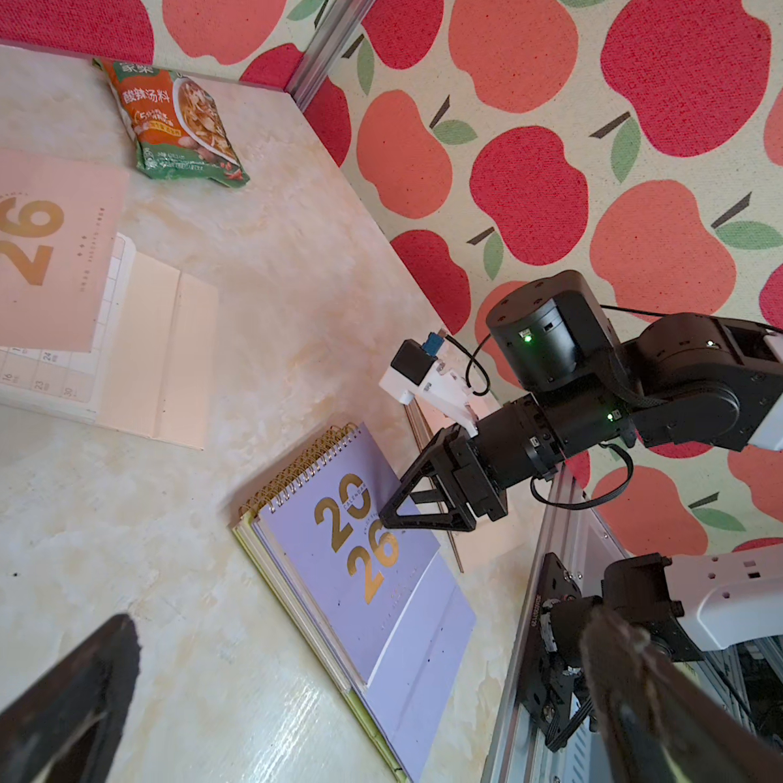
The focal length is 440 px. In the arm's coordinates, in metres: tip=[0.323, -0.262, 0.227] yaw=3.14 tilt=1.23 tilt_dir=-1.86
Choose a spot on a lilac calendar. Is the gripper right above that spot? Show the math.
Lilac calendar: at (359, 564)
Spot straight below the gripper: (95, 698)
Gap right in the image ≈ 0.161 m
Gap up in the image ≈ 0.088 m
Image right, in the arm's axes = (cos(yaw), sin(yaw)) = (cos(3.14), sin(3.14)) = (-1.000, 0.002)
Image up, in the arm's axes = (-sin(yaw), cos(yaw)) = (-0.002, -1.000)
Move = gap right · image right + gap up · image up = 0.161 · (-1.000, 0.002) + 0.088 · (-0.002, -1.000) = (-0.161, -0.088) m
New position = tip + move = (0.323, -0.262) + (-0.161, -0.088) = (0.162, -0.350) m
Length of the move = √((-0.161)² + (-0.088)²) = 0.183 m
Lined up (within 0.02 m)? 0.183 ≥ 0.02, so no
